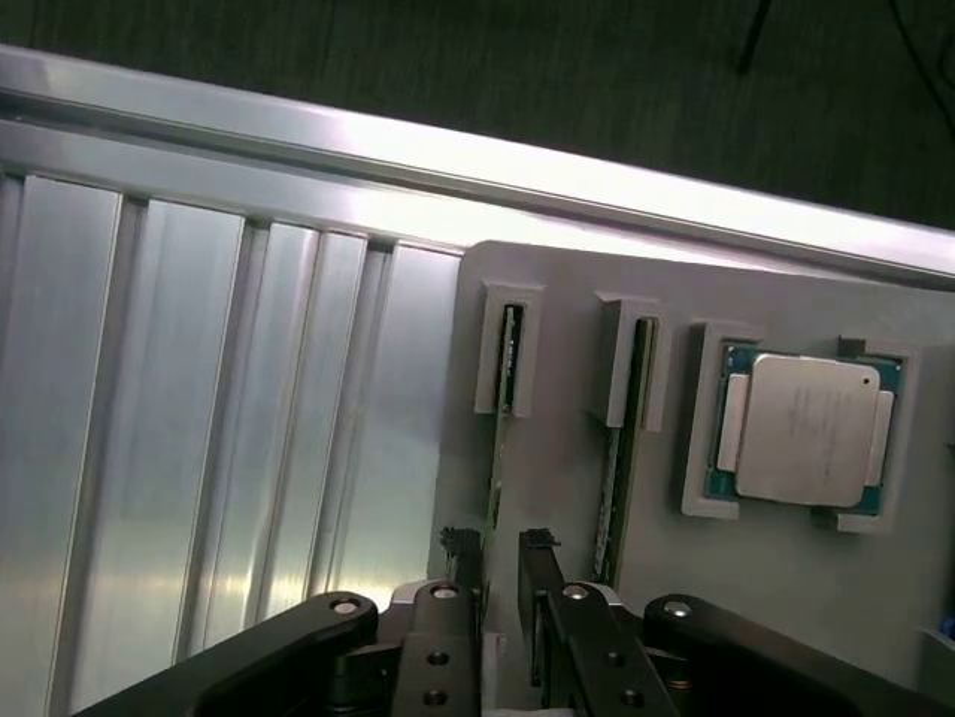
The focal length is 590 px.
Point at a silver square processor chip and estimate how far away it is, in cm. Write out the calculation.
Location: (811, 407)
Opposite edges: (797, 504), (818, 359)
Size in the image = sqrt((818 - 797)^2 + (504 - 359)^2) = 147 px
Physical size ≈ 4.3 cm
Distance from the camera = focal length * physical size / size in the image = 590 * 4.3 / 147 = 17.3 cm
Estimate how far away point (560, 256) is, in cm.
17.9
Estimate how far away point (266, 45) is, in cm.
98.8
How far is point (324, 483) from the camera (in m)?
0.193
